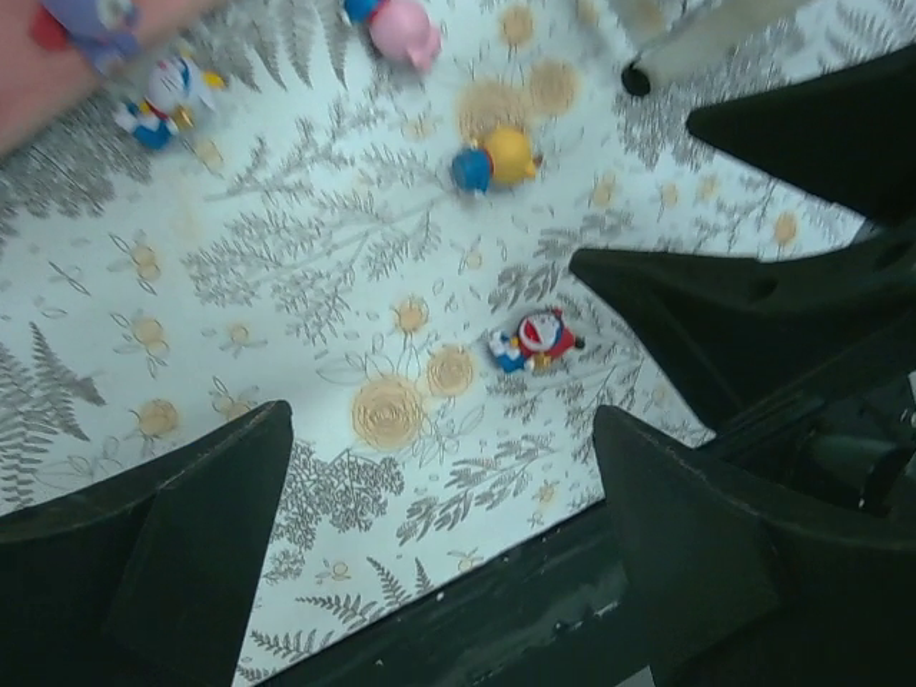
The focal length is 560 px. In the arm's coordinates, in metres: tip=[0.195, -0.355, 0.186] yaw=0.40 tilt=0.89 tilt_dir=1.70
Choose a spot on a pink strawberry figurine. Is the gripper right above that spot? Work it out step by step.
Pink strawberry figurine: pixel (402, 32)
Spot straight below the gripper: (352, 371)
Error right in the image ≈ 0.020 m
Error up in the image ≈ 0.168 m
Image right, in the arm's axes = (cos(yaw), sin(yaw)) = (cos(0.40), sin(0.40)) = (0.921, 0.389)
Image up, in the arm's axes = (-sin(yaw), cos(yaw)) = (-0.389, 0.921)
Move = error right × image right + error up × image up = 0.020 × (0.921, 0.389) + 0.168 × (-0.389, 0.921) = (-0.047, 0.163) m
Goal = tip + move = (0.195, -0.355) + (-0.047, 0.163) = (0.148, -0.192) m
Length of the move = √((-0.047)² + 0.163²) = 0.170 m
Lined up (within 0.02 m)? 0.170 ≥ 0.02, so no
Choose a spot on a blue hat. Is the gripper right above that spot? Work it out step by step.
Blue hat: pixel (473, 172)
Spot straight below the gripper: (352, 371)
Error right in the image ≈ 0.058 m
Error up in the image ≈ 0.104 m
Image right, in the arm's axes = (cos(yaw), sin(yaw)) = (cos(0.40), sin(0.40)) = (0.921, 0.389)
Image up, in the arm's axes = (-sin(yaw), cos(yaw)) = (-0.389, 0.921)
Move = error right × image right + error up × image up = 0.058 × (0.921, 0.389) + 0.104 × (-0.389, 0.921) = (0.013, 0.118) m
Goal = tip + move = (0.195, -0.355) + (0.013, 0.118) = (0.208, -0.237) m
Length of the move = √(0.013² + 0.118²) = 0.119 m
Lined up (within 0.02 m)? 0.119 ≥ 0.02, so no
